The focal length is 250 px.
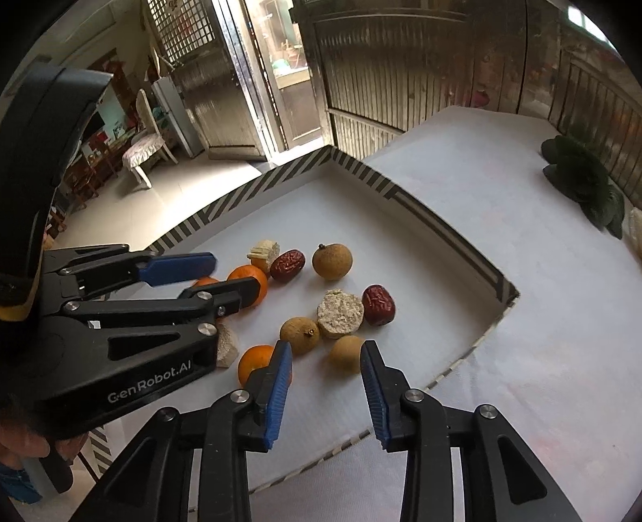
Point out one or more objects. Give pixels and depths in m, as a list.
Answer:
- small longan (346, 353): 0.133 m

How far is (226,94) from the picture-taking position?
1432 millimetres

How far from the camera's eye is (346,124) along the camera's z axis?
0.928 m

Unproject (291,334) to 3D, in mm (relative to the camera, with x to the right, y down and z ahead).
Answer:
(-18, 44, 144)

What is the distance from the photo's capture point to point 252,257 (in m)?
0.183

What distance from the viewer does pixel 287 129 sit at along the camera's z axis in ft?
5.770

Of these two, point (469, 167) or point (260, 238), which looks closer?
point (260, 238)

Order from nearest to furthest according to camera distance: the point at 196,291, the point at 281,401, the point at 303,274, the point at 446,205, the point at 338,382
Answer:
the point at 281,401 → the point at 196,291 → the point at 338,382 → the point at 303,274 → the point at 446,205

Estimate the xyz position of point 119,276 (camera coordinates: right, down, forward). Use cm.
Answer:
(-11.6, 0.5, 10.9)

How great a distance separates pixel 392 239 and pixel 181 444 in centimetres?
19.1

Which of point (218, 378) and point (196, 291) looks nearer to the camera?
point (196, 291)

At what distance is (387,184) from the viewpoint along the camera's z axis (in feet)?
0.645

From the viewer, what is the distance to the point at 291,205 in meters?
0.242

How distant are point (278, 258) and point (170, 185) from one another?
2410 millimetres

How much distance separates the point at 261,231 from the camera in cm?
22.9

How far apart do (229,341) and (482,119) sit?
50.7cm

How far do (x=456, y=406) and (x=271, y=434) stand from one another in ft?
0.389

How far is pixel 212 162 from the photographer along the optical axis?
2061 millimetres
